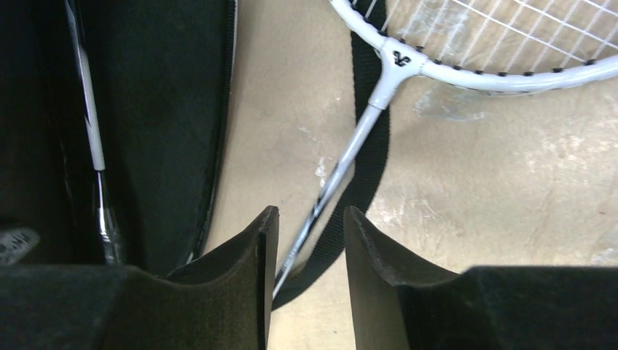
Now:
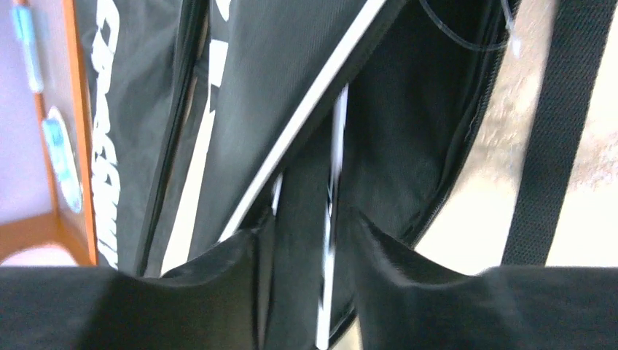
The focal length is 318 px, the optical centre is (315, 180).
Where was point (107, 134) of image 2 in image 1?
out of view
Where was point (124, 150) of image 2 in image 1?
out of view
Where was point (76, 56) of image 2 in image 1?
out of view
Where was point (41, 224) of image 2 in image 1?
out of view
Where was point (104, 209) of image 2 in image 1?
out of view
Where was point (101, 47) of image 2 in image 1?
out of view
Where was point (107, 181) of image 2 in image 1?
out of view
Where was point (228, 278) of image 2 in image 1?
on the gripper
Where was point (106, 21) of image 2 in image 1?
out of view
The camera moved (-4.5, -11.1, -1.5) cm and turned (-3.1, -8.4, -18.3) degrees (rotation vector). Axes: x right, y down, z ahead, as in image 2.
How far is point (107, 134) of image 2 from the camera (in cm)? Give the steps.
In image 1: out of view, so can't triangulate
Depth ≈ 35.0 cm
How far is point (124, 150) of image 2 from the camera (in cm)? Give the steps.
In image 1: out of view, so can't triangulate
Depth ≈ 35.7 cm
